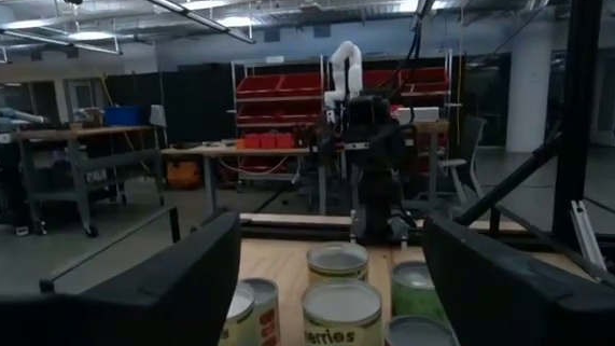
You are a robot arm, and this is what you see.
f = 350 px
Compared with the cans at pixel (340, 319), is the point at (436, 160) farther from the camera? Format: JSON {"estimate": true}
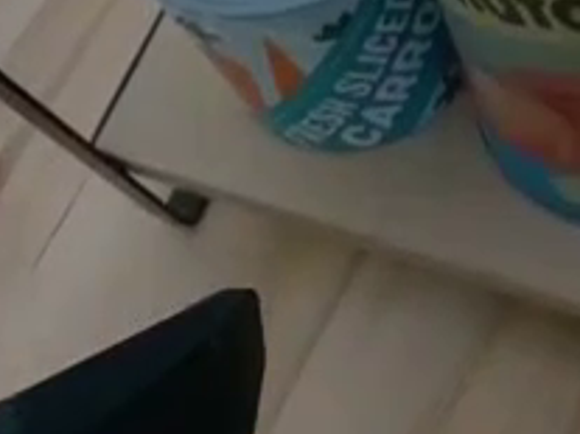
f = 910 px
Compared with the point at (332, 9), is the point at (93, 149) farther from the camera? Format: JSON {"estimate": true}
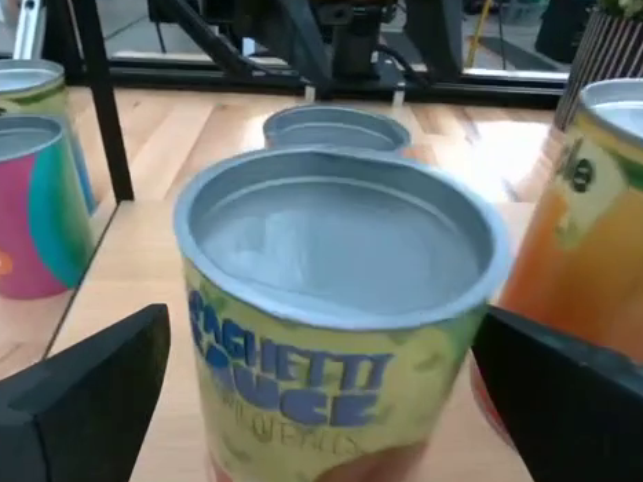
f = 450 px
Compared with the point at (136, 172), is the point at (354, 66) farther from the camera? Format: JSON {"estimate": true}
